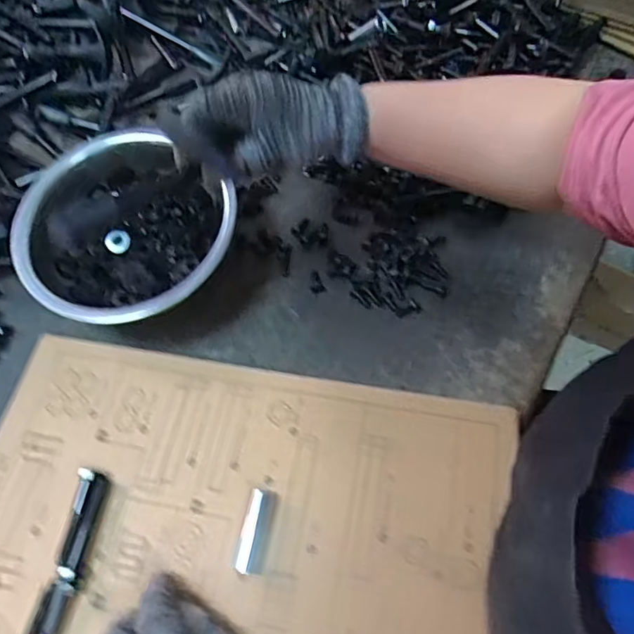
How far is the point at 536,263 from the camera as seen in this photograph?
1.508 ft

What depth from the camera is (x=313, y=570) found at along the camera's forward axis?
1.178ft

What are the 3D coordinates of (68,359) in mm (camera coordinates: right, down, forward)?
(-196, 32, 433)

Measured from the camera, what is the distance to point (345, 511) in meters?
0.372

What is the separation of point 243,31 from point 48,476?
20.13 inches

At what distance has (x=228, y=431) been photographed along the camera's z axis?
40.4 cm

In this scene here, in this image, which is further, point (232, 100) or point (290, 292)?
point (290, 292)

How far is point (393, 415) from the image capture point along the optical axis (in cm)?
39.7

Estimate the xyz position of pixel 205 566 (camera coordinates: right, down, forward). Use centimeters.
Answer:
(-7.3, 16.3, 36.5)

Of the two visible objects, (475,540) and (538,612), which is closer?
(538,612)

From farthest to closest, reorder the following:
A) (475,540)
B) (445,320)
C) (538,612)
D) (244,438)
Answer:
(445,320) > (244,438) > (475,540) > (538,612)

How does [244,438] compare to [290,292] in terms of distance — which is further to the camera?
[290,292]

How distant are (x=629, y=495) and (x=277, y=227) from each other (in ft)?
1.160

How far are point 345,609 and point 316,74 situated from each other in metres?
0.461

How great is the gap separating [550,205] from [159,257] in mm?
321

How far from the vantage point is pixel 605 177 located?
308 millimetres

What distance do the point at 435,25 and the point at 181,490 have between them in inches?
19.78

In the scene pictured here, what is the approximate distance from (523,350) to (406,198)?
170mm

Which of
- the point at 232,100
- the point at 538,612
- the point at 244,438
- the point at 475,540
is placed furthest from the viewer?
the point at 244,438

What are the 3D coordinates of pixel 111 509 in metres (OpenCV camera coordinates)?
(-0.142, 0.132, 0.386)

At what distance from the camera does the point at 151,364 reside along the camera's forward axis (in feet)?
1.401

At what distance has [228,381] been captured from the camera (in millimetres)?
418

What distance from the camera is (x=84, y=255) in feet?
1.559
